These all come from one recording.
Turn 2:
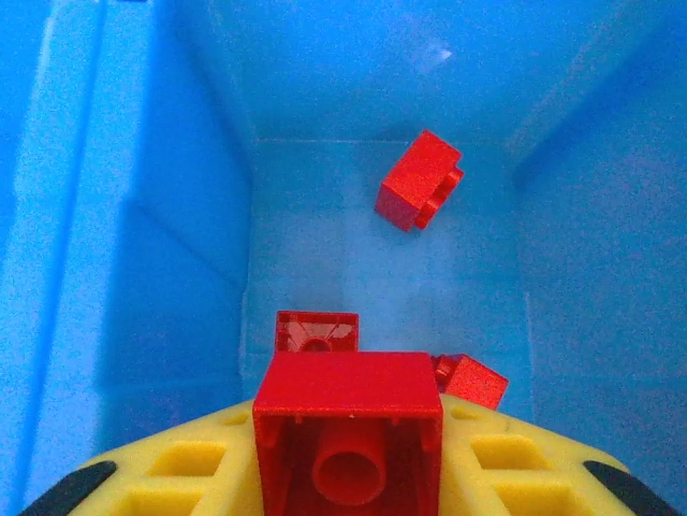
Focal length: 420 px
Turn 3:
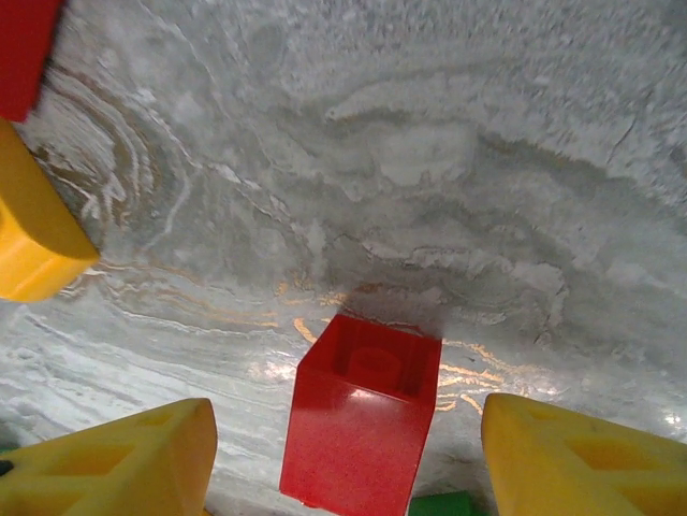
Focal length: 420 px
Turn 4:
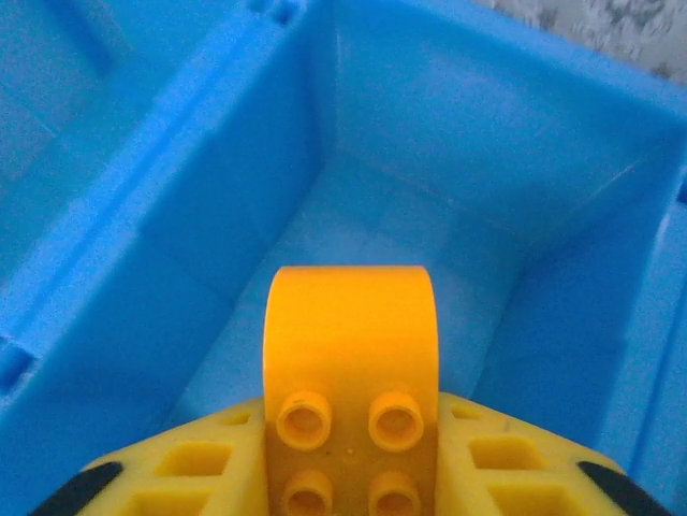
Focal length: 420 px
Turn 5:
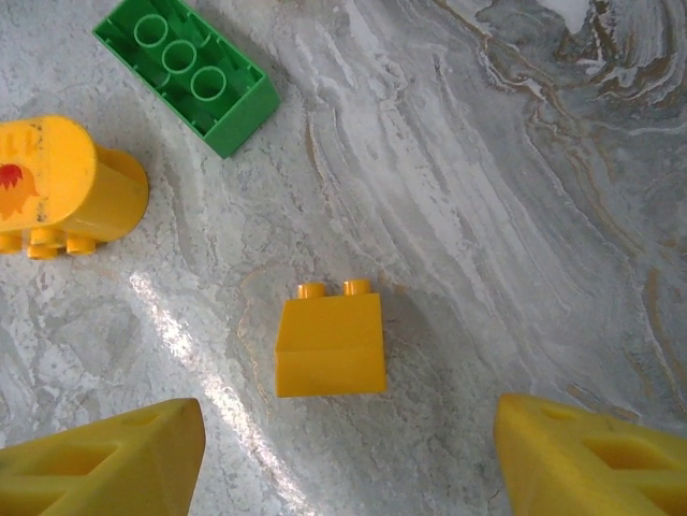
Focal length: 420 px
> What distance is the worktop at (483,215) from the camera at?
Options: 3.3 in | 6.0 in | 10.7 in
6.0 in
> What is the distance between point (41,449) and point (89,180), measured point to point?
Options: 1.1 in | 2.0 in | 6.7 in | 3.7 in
3.7 in
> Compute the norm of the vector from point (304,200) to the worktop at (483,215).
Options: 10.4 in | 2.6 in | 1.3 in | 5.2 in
2.6 in
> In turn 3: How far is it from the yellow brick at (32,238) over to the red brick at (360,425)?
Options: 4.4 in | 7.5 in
4.4 in
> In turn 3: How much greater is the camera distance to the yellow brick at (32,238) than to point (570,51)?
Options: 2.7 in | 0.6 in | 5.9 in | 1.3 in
1.3 in
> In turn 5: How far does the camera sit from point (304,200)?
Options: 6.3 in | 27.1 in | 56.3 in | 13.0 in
6.3 in
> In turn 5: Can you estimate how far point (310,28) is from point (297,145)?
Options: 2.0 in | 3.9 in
2.0 in
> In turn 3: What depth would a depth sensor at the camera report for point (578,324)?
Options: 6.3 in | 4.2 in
4.2 in
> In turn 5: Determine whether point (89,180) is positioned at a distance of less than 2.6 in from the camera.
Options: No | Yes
No
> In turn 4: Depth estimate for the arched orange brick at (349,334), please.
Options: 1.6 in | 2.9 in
2.9 in
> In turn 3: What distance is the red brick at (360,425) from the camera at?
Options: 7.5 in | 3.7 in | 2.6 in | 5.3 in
3.7 in
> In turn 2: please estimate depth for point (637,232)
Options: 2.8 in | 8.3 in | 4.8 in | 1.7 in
4.8 in
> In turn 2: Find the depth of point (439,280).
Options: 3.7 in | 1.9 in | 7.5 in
7.5 in
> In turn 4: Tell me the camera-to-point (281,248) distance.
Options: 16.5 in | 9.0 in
9.0 in
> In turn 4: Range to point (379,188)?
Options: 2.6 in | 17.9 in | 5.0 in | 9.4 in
9.4 in
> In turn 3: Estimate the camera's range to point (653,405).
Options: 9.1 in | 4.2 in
4.2 in
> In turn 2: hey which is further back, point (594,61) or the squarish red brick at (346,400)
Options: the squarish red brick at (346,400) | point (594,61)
point (594,61)
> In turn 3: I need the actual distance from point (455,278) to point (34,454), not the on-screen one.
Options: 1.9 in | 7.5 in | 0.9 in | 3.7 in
3.7 in
